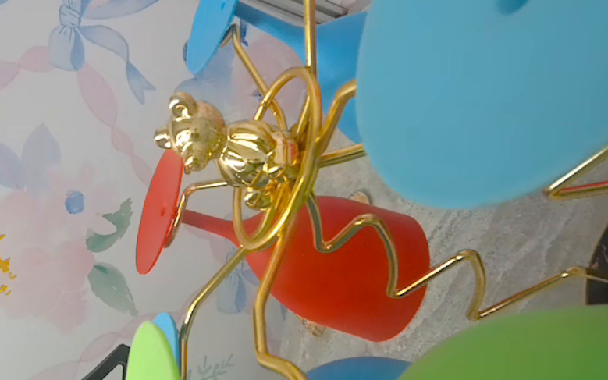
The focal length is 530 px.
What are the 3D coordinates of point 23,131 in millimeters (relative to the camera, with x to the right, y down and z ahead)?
(-375, -74, 643)

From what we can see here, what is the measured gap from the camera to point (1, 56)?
63.9 cm

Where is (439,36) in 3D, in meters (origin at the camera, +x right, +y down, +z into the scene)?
(0.024, -0.028, 0.111)

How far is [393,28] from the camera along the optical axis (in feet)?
0.401

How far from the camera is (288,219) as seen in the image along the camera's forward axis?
0.609ft

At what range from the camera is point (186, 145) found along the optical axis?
184 millimetres

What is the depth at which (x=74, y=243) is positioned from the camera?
0.664 m

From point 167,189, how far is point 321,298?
0.368 feet

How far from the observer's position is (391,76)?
0.390ft

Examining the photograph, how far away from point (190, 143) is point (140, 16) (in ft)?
2.085

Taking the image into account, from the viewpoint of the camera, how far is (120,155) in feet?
2.327

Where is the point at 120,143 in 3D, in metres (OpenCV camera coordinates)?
(-0.265, -0.062, 0.711)

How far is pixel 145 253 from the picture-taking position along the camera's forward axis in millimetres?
292

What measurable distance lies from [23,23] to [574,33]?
0.733 meters

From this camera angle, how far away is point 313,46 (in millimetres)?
195

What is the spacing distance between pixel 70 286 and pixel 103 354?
100mm
